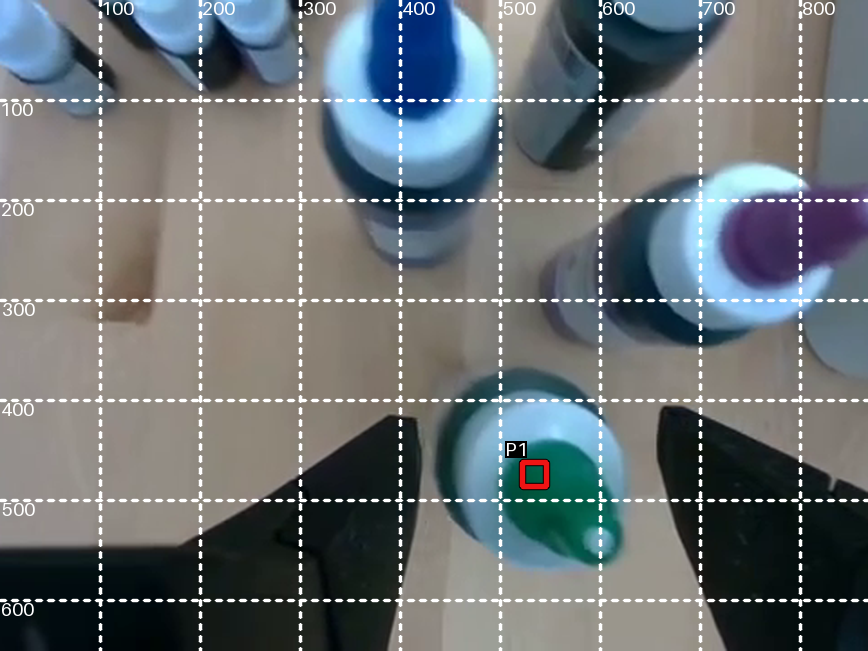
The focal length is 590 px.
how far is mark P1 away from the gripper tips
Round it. 0.03 m
